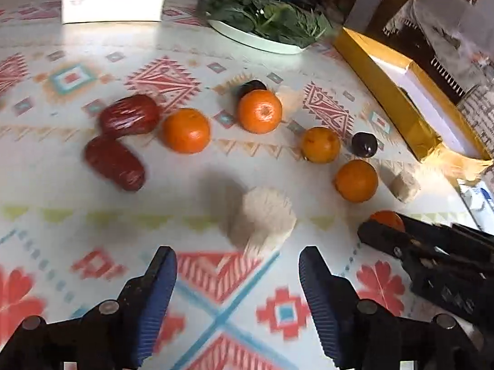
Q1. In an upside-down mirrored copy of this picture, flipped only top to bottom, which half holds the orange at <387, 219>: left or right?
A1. Right.

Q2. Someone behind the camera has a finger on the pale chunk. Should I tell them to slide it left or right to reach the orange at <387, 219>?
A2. Right.

